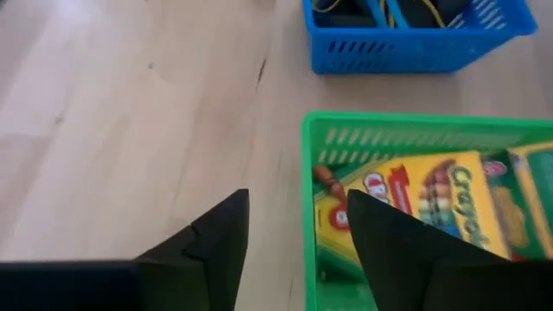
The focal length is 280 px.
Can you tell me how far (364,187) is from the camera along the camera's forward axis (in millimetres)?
172

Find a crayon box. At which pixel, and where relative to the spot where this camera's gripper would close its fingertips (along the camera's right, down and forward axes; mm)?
(415, 203), offset (69, 9, 49)

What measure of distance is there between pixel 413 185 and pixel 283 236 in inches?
3.34

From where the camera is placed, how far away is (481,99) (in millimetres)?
230

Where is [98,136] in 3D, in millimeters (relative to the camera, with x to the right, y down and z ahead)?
(-127, -12, 200)

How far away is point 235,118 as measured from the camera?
211 mm

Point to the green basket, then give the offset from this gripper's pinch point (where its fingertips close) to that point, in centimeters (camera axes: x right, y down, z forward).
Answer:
(390,134), offset (5.2, -2.9, 4.5)

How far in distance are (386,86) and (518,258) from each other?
0.472 feet

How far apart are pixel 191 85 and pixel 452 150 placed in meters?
0.187

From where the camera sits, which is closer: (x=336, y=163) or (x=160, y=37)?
(x=336, y=163)

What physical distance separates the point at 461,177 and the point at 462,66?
4.54 inches

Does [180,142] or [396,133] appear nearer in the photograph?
[396,133]

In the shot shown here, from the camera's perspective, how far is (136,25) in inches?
9.42

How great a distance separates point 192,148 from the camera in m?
0.201

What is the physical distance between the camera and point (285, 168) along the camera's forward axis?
0.652ft

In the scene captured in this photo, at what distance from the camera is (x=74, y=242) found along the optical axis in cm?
17.3

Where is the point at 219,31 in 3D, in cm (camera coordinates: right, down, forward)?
(-4.8, -10.6, 24.1)

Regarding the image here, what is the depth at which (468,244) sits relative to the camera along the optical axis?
0.065 meters

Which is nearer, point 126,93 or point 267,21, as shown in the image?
point 126,93
